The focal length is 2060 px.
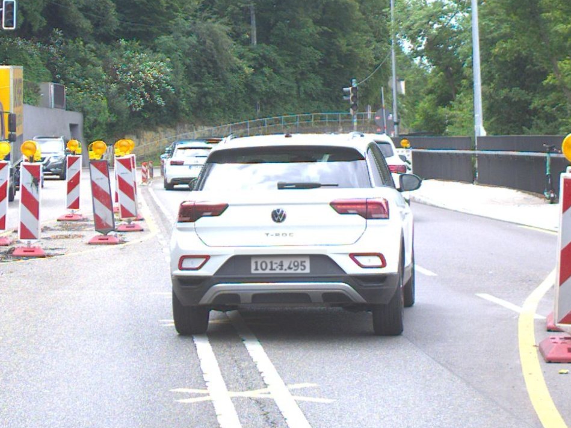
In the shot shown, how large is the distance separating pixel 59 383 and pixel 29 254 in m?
14.6

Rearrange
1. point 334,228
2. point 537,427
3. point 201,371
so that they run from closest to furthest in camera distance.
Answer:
point 537,427, point 201,371, point 334,228

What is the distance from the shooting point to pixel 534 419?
11.5 metres

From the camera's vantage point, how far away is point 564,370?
1382cm

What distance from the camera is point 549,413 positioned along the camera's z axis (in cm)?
1172

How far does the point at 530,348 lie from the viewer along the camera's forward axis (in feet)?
49.0

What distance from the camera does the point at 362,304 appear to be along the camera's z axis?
48.3 feet

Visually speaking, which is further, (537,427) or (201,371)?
(201,371)

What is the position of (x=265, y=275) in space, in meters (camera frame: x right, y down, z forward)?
(-0.15, 0.44, 14.87)

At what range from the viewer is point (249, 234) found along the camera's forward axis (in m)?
14.9

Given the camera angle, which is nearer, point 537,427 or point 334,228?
point 537,427

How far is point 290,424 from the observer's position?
11238 mm

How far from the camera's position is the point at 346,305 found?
14.7m

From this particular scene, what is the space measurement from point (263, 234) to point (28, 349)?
6.53 feet

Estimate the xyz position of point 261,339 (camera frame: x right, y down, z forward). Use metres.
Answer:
(-0.18, 0.96, 15.80)

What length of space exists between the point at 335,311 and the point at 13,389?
287 cm

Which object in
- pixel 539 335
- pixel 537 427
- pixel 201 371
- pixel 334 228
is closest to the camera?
pixel 537 427

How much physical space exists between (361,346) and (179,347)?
1.40m

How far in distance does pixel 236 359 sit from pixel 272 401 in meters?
2.25

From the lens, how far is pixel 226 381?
521 inches

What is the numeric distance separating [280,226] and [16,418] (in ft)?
12.5

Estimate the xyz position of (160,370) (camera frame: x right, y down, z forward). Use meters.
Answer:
(-0.84, 1.05, 13.92)
